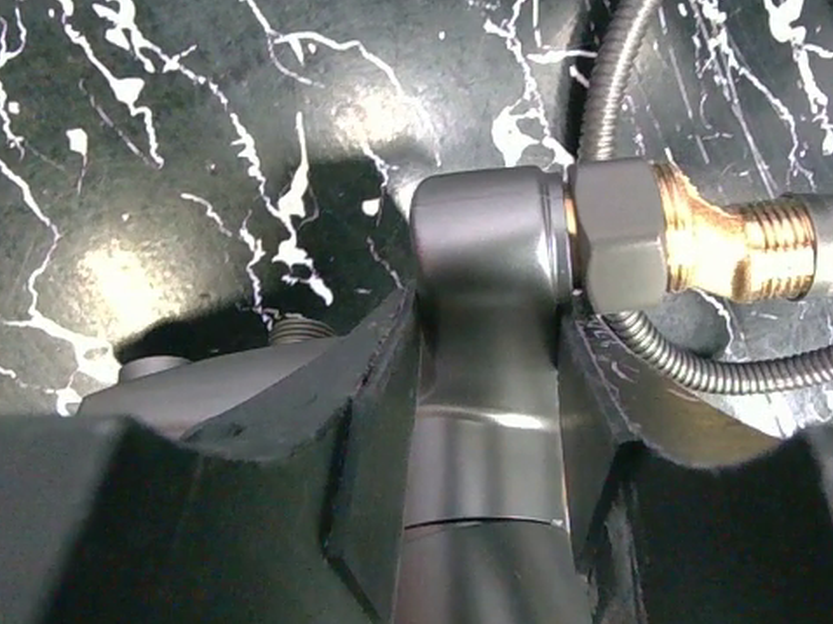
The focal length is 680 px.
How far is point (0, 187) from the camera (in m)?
0.196
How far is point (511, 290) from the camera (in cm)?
12.9
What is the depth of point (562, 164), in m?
0.256
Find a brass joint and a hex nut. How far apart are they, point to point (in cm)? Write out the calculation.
Brass joint: pixel (743, 251), depth ≈ 12.8 cm
Hex nut: pixel (619, 208), depth ≈ 12.3 cm
Offset across the image ≈ 2.6 cm
Depth offset = 12.8 - 12.3 = 0.5 cm
Distance = √(offset across the image² + depth offset²) = √(2.6² + 0.5²) = 2.6 cm
